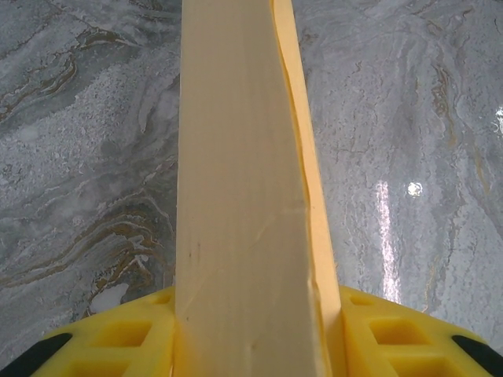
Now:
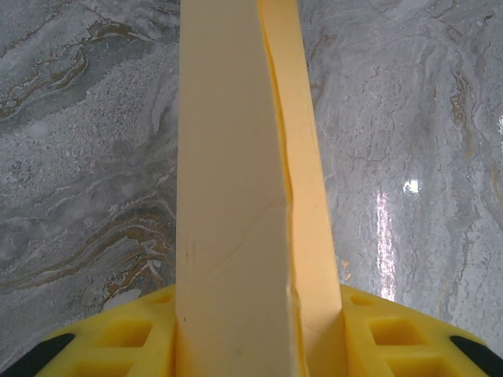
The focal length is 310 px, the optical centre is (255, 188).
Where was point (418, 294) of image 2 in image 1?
[406, 281]
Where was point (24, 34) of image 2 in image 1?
[16, 44]
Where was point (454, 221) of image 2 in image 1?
[439, 207]
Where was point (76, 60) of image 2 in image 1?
[65, 67]
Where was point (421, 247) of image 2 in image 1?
[407, 234]
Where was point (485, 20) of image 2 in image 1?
[463, 15]
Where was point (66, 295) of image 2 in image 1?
[55, 292]
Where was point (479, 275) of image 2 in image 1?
[466, 260]
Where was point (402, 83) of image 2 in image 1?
[384, 77]
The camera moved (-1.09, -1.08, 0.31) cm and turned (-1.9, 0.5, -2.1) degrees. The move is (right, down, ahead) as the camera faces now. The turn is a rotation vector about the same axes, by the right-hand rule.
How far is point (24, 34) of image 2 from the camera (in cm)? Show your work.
In image 1: (16, 44)
Lens distortion: small
Corrected for the turn = (16, 44) rotated by (1.9, -0.5, 2.1) degrees = (13, 21)
Disparity in y = 21 − 34 = -13 px
Pixels from centre = 21 − 188 = -167 px
Depth = (focal length × move down − pixels from centre × move ahead) ÷ disparity = (310 × (-1.08) − (-167) × 0.31) ÷ (-13) = (-334.8 − (-51.77)) ÷ (-13) = -283.03 ÷ (-13) = 21.8 cm
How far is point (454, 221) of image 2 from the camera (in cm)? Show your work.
In image 1: (439, 207)
Lens distortion: small
Corrected for the turn = (439, 207) rotated by (1.9, -0.5, 2.1) degrees = (434, 203)
Disparity in x = 434 − 454 = -20 px
Pixels from centre = 434 − 255 = 179 px
Depth = (focal length × move right − pixels from centre × move ahead) ÷ disparity = (310 × (-1.09) − 179 × 0.31) ÷ (-20) = (-337.9 − 55.49) ÷ (-20) = -393.39 ÷ (-20) = 19.7 cm
